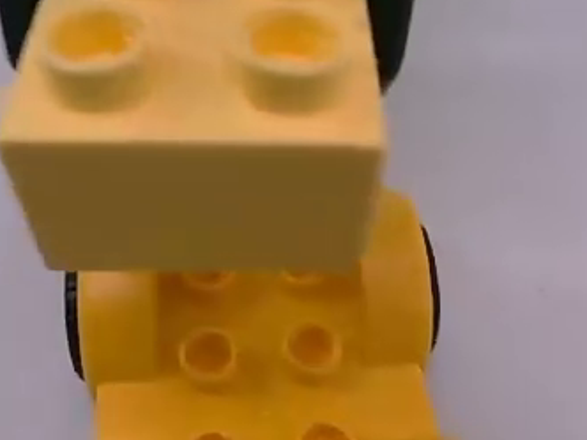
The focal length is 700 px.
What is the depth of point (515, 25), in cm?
20.4
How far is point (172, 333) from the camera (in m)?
0.108
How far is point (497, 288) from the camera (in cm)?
14.6
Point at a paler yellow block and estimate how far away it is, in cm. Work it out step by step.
Position in the image: (193, 121)
Endpoints: (11, 89), (377, 89)
Apparent span = 377 - 11 = 366 px
Actual span ≈ 3.2 cm
Distance = focal length · actual span / apparent span = 700 · 3.2 / 366 = 6.1 cm
